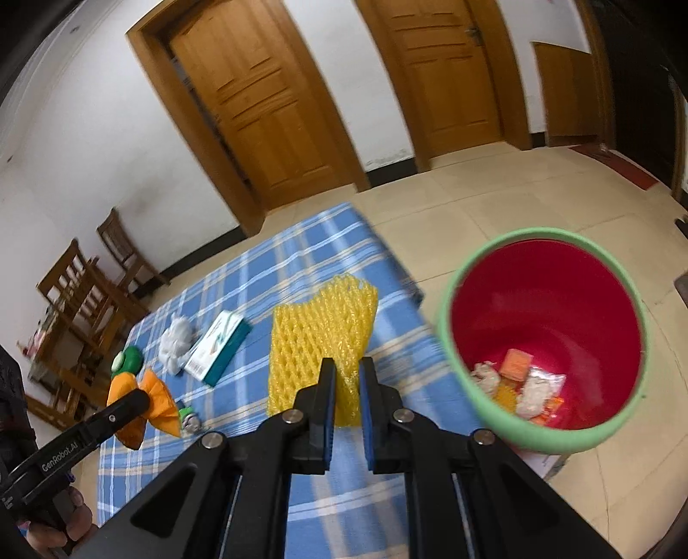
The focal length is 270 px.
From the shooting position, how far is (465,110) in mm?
1447

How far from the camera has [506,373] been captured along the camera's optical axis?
348 mm

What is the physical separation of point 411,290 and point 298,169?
162.4 cm

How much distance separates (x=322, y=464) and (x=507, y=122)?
2341mm

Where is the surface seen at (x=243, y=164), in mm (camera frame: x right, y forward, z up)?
(-807, 1787, 1062)

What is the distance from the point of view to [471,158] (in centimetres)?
153.5

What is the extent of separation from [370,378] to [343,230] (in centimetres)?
29.0

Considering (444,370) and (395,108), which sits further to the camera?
(395,108)

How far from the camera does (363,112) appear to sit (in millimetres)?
1309

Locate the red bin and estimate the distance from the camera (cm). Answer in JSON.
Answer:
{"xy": [544, 340], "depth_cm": 32.8}

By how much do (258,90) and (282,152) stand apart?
21.09 inches

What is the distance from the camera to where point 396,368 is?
0.644ft

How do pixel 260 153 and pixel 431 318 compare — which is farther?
pixel 260 153

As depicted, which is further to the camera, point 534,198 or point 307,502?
point 534,198

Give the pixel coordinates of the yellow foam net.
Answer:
(320,331)

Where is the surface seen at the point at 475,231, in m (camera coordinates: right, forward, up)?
(0.587, 1.057, 0.301)

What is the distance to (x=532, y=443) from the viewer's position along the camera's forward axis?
0.125m

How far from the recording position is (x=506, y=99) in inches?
49.41

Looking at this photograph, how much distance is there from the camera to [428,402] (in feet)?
0.550
